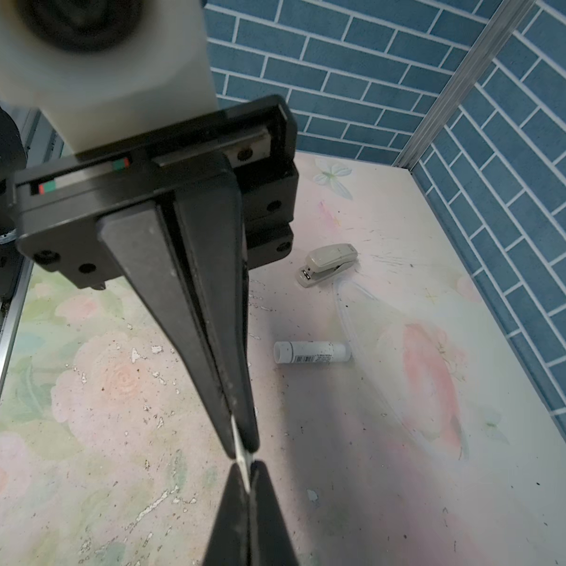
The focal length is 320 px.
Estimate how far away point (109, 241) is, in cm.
9.8
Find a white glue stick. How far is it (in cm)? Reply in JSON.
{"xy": [291, 352], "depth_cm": 38.9}
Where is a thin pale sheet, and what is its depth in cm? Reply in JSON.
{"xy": [417, 454], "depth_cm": 38.7}
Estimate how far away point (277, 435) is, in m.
0.356
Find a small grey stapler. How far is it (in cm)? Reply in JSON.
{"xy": [328, 260], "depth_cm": 45.5}
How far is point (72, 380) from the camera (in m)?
0.332
